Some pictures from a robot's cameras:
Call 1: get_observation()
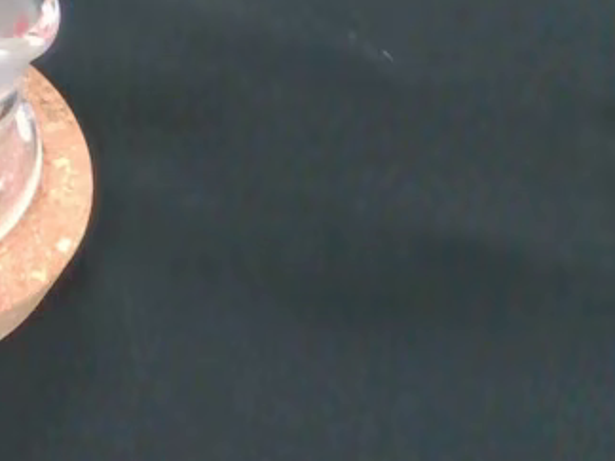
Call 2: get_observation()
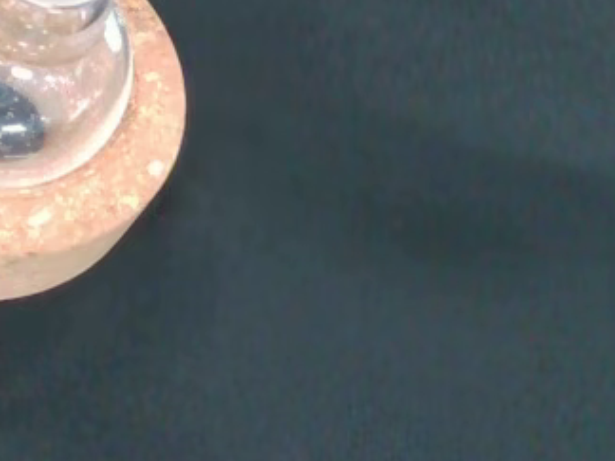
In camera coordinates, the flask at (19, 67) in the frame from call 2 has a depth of 216 mm.
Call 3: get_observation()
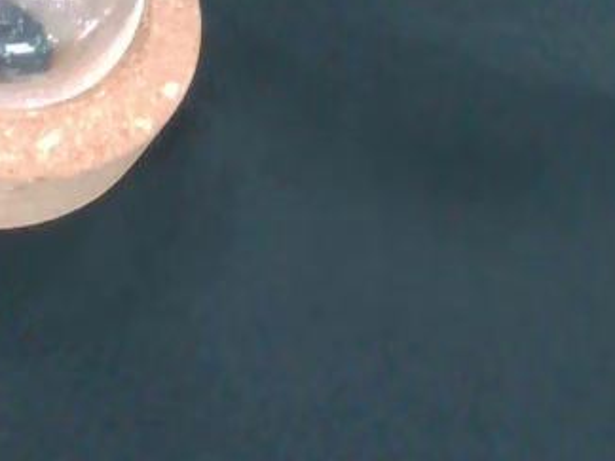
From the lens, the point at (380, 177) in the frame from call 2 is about 301 mm away.
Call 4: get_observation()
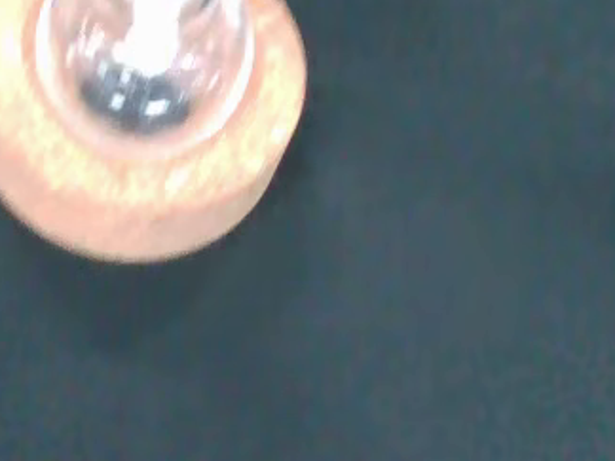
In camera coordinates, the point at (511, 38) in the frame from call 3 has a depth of 310 mm.
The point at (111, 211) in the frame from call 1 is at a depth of 309 mm.
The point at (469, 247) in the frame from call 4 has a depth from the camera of 308 mm.
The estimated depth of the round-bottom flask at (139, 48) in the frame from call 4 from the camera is 254 mm.
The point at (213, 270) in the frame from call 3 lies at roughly 249 mm from the camera.
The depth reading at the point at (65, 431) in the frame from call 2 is 240 mm.
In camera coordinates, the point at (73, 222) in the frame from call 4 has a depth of 267 mm.
